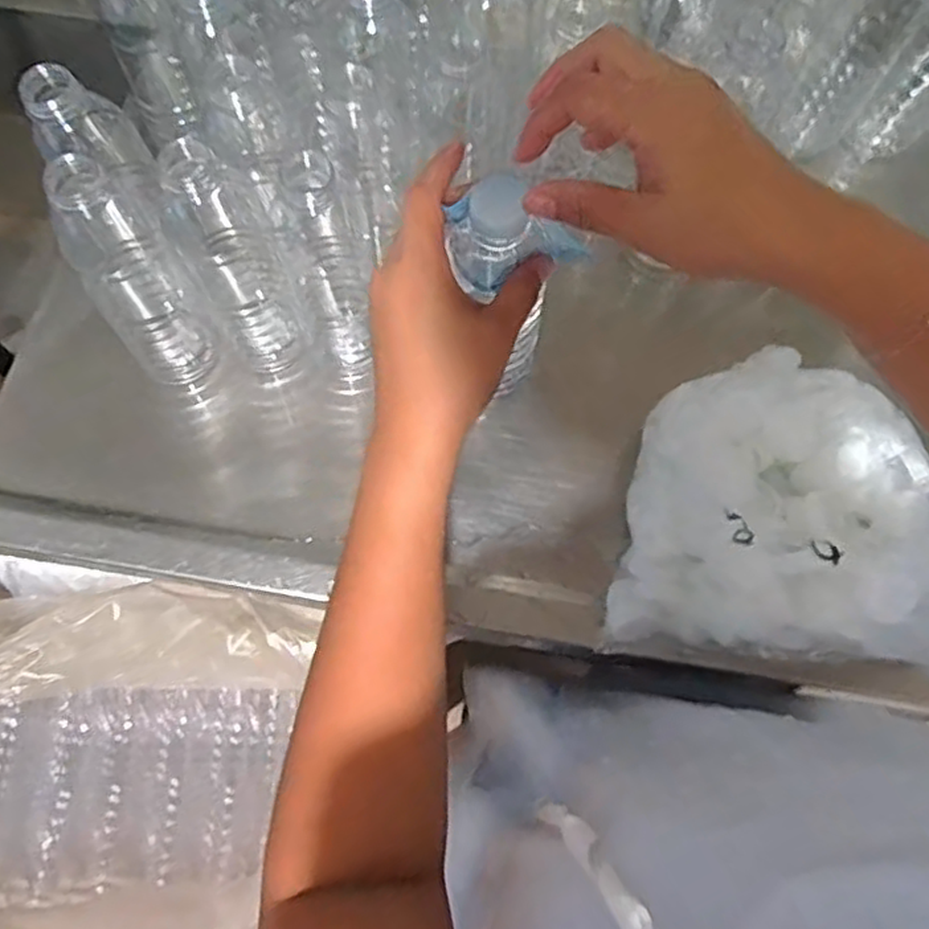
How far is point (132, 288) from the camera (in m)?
0.453
